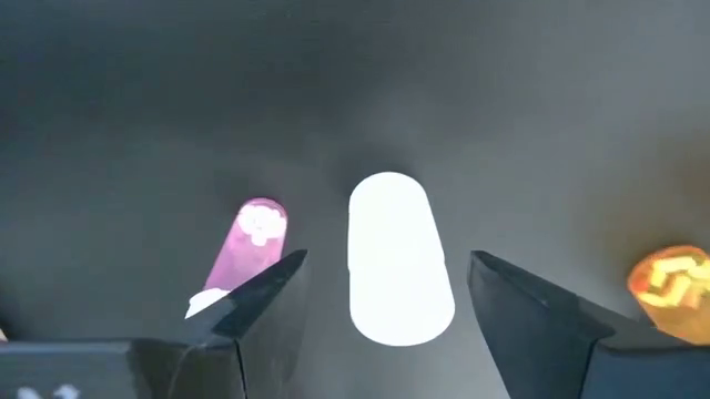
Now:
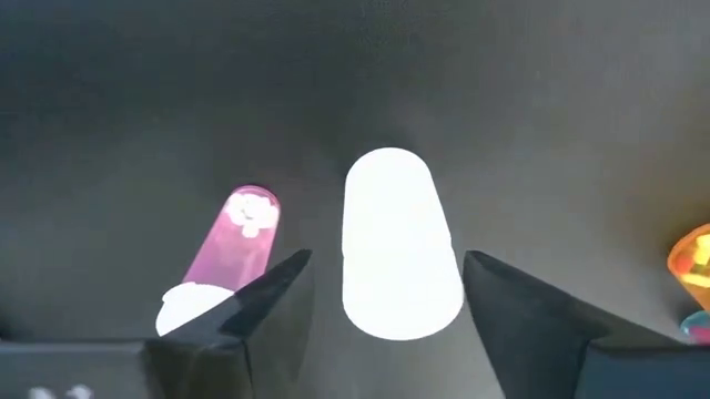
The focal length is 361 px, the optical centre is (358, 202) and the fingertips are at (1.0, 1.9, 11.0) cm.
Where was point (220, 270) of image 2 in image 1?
[235, 277]
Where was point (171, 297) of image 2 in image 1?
[196, 302]
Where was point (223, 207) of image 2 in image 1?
[236, 218]
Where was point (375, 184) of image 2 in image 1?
[378, 206]
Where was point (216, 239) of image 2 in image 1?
[231, 248]
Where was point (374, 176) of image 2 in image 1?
[376, 198]
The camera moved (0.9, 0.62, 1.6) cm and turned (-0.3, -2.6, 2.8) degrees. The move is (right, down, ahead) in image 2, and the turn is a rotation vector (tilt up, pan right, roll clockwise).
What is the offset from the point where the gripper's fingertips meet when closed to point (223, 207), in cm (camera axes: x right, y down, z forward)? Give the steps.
Match in image 1: (236, 218)
Lens distortion: small
Without the rotation = (236, 218) rotated by (0.3, 2.6, -2.8) degrees = (255, 221)
Parallax in x = 255 - 223 = 32 px
Pixels from centre = 255 - 358 = -103 px
Depth = (focal length × move right - pixels from centre × move ahead) / parallax = (361 × 0.9 - (-103) × 1.6) / 32 = (324.9 - (-164.8)) / 32 = 489.7 / 32 = 15.3 cm
Right of the camera = (x - centre x) × depth / focal length = (223 - 358) × 15.3 / 361 = -5.7 cm
Down from the camera = (y - centre y) × depth / focal length = (207 - 202) × 15.3 / 361 = 0.2 cm
From the fingertips = (right, down, depth) - fingertips = (-5.7, 0.2, 15.3) - (1.0, 1.9, 11.0) = (-6.7, -1.7, 4.3) cm
Would closing now pinch that exact spot? no
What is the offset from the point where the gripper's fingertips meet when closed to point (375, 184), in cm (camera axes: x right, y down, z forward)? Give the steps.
Match in image 1: (378, 206)
Lens distortion: small
Without the rotation = (378, 206) rotated by (0.3, 2.6, -2.8) degrees = (395, 203)
Parallax in x = 395 - 375 = 20 px
Pixels from centre = 395 - 358 = 37 px
Depth = (focal length × move right - pixels from centre × move ahead) / parallax = (361 × 0.9 - 37 × 1.6) / 20 = (324.9 - 59.2) / 20 = 265.7 / 20 = 13.3 cm
Right of the camera = (x - centre x) × depth / focal length = (375 - 358) × 13.3 / 361 = 0.6 cm
Down from the camera = (y - centre y) × depth / focal length = (184 - 202) × 13.3 / 361 = -0.7 cm
From the fingertips = (right, down, depth) - fingertips = (0.6, -0.7, 13.3) - (1.0, 1.9, 11.0) = (-0.4, -2.6, 2.3) cm
Would closing now pinch that exact spot? no
